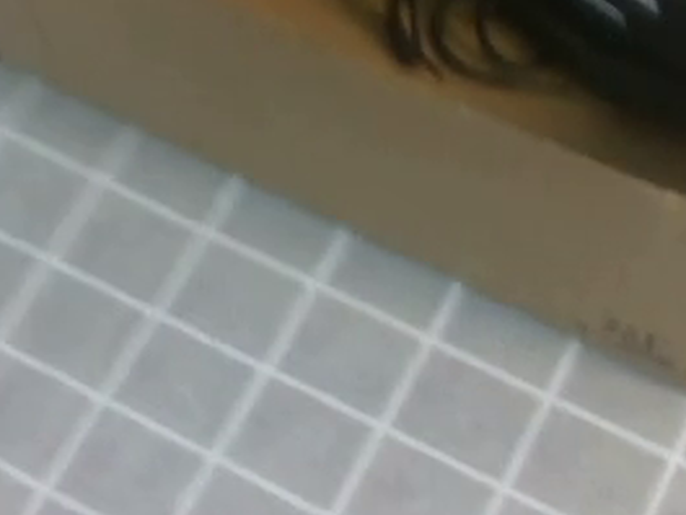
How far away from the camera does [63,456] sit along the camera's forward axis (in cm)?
56.8

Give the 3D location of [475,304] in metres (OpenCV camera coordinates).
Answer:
(0.050, 0.018, 0.594)

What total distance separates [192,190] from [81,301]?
63 millimetres

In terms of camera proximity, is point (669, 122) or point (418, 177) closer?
point (418, 177)

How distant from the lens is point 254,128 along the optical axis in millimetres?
571

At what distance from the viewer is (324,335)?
0.589 m

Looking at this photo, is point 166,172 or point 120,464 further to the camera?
point 166,172

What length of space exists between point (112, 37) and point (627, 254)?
20.4cm

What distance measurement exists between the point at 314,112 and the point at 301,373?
104 millimetres

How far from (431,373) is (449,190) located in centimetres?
8.1

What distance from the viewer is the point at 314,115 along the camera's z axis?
0.539 meters

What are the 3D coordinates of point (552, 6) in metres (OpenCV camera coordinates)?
(0.083, -0.099, 0.615)

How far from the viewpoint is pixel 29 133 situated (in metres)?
0.627

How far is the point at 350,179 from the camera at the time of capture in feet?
1.859

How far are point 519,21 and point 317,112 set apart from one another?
137 millimetres

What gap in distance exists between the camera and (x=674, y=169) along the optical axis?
24.24 inches

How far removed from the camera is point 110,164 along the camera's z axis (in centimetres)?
62.1

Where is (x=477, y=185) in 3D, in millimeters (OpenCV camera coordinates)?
(45, -24, 522)

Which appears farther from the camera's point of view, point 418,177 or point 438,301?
point 438,301

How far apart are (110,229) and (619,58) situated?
211 mm

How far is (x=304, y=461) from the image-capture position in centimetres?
56.7
